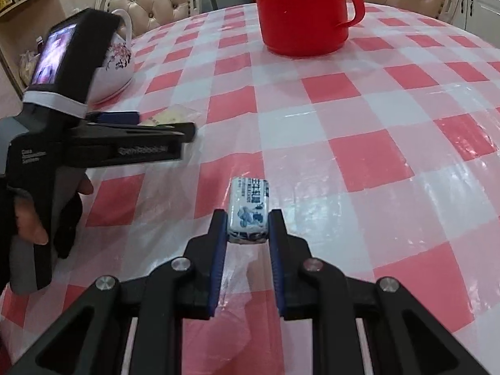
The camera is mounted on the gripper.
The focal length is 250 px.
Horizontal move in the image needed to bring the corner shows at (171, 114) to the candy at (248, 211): right.
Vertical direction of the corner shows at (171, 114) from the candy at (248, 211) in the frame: up
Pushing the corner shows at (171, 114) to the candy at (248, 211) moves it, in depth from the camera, closer
